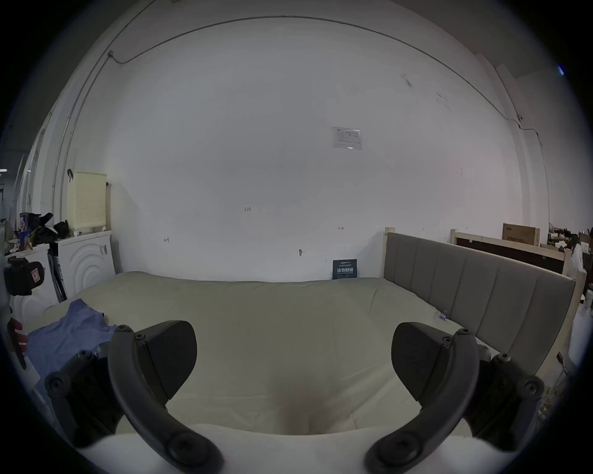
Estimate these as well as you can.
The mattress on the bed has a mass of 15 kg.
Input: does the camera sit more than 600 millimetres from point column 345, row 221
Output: Yes
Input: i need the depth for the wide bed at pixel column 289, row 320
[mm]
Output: 652 millimetres
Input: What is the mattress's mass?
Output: The mattress has a mass of 15 kg.
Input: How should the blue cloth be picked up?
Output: Pinch a raised fold of the fabric and lift it gently so that the sheet underneath isn't pulled along.
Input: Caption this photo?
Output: A wide-angle view of a bed with a pale sheet against a white wall, with two dark gripper fingers in front.
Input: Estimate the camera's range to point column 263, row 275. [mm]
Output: 1130 millimetres
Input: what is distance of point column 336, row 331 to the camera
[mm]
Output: 566 millimetres
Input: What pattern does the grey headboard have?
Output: It has vertical seams that divide it into padded panels.
